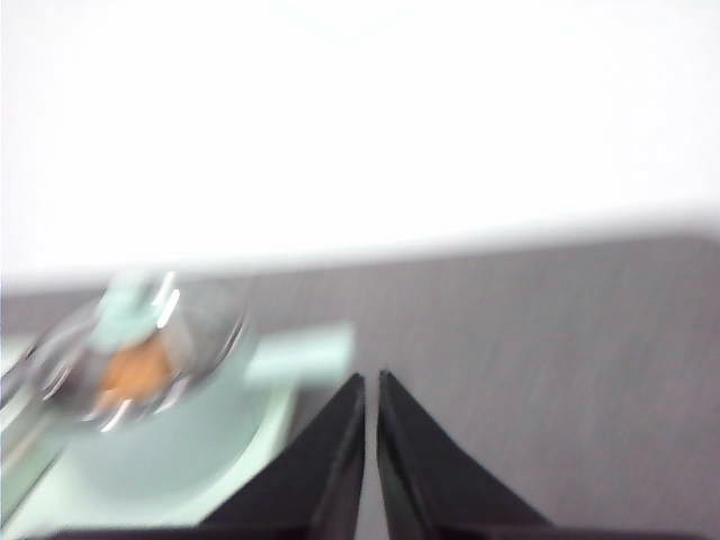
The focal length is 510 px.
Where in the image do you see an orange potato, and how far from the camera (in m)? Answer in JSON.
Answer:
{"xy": [133, 371], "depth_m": 0.374}

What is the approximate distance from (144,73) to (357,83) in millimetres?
284

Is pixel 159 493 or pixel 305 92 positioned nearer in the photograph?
pixel 159 493

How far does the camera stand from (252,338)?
41.1 cm

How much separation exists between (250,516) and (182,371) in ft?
1.02

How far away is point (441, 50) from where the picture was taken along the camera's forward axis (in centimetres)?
64.6

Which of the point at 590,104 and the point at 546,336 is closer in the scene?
the point at 546,336

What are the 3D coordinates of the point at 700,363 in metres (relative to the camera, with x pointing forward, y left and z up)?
(0.501, -0.326, -0.094)

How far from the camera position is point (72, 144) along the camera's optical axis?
2.430 feet

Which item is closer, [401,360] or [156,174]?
[401,360]

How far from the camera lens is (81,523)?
1.194 feet

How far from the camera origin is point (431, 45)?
2.111ft

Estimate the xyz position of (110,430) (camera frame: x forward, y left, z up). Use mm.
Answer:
(342, 173, -109)

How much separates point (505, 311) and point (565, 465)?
234mm

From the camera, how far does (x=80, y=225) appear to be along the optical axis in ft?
2.66

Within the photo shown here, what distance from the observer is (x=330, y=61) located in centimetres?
65.9

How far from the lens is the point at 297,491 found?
2.90 inches

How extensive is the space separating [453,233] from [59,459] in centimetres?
57.1
